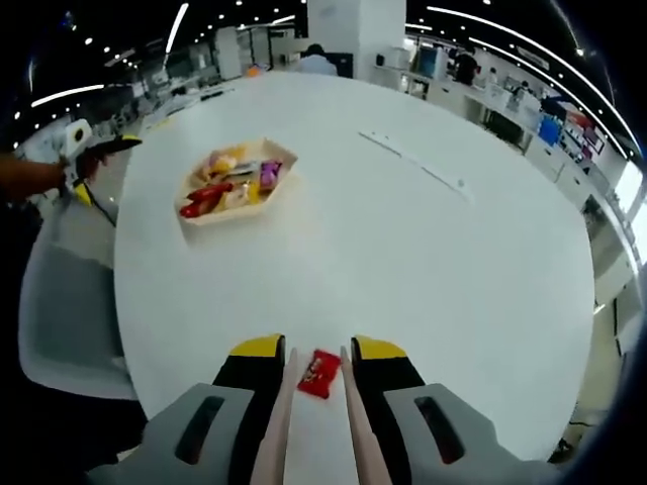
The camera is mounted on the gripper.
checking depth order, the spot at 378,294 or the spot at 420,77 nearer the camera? the spot at 378,294
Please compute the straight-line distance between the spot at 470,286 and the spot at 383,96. 84.6 cm
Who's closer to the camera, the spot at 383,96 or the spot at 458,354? the spot at 458,354
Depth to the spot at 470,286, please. 21.6 cm
